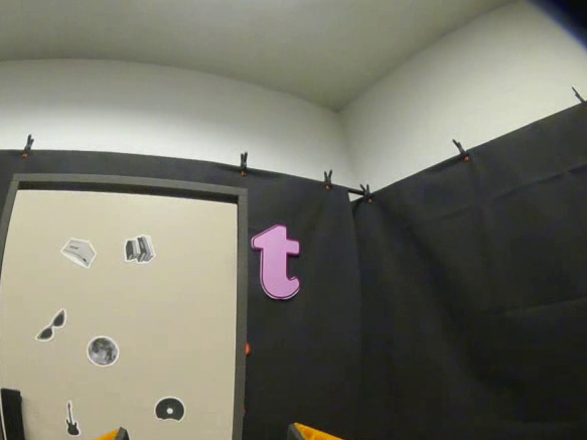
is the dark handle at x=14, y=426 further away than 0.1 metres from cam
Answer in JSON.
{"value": true}
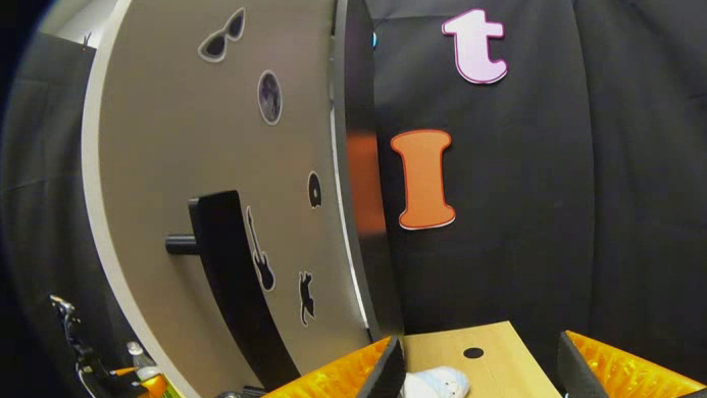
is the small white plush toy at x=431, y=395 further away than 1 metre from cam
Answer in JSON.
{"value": false}
